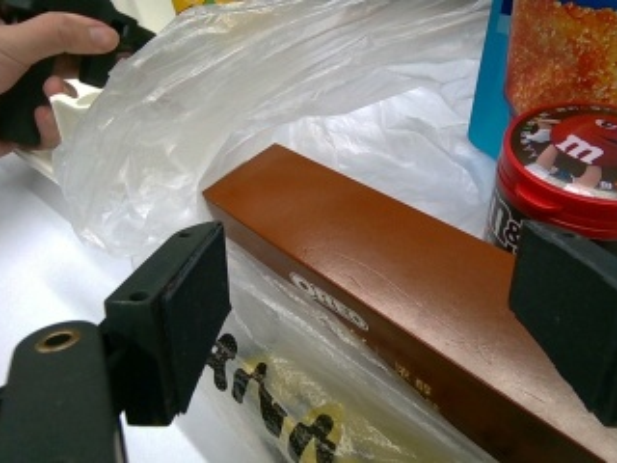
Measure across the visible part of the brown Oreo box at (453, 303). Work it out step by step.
Physical size ≈ 5.4 cm
Endpoints: (397, 370), (498, 250)
Size in pixels = sqrt((498 - 397)^2 + (370 - 250)^2) = 157 px
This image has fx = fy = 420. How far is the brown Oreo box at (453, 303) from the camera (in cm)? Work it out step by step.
Distance from the camera = focal length * physical size / size in pixels = 420 * 5.4 / 157 = 14.4 cm
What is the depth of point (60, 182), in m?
0.198
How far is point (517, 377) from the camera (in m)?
0.115
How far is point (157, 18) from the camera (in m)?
0.445
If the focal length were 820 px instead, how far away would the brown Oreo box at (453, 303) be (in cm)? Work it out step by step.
Distance from the camera = focal length * physical size / size in pixels = 820 * 5.4 / 157 = 28.2 cm
